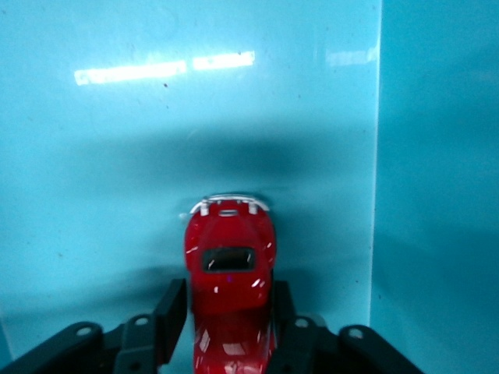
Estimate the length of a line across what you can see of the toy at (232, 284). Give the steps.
Actual span ≈ 3.7 cm
Edges: (191, 284), (271, 284)
Span in pixels = 271 − 191 = 80 px
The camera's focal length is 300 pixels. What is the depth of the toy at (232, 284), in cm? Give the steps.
Depth = focal length × actual span ÷ span in pixels = 300 × 3.7 ÷ 80 = 13.9 cm
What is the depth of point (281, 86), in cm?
15.4
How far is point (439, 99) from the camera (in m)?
0.12
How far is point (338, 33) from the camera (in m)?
0.15
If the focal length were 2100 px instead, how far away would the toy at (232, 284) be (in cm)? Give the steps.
Depth = focal length × actual span ÷ span in pixels = 2100 × 3.7 ÷ 80 = 97.1 cm
